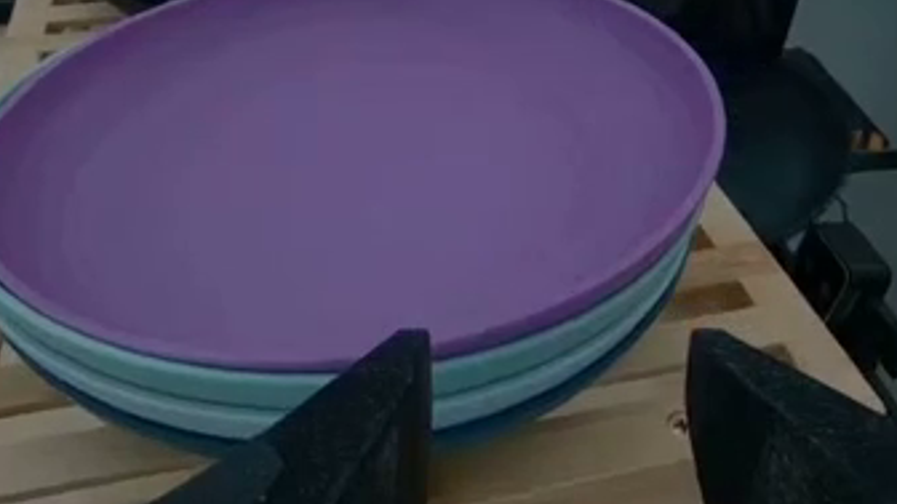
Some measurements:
(1) How far should you strafe to line up with the purple plate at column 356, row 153? Roughly is fine. Answer in a sentence.
Solution: Lining my fingers up with the purple plate takes a sideways move of 0.05 m to the left.
(2) Camera-to-purple plate range? Roughly is fine. Answer in a sentence.
Solution: The purple plate appears at a camera distance of 0.27 m.
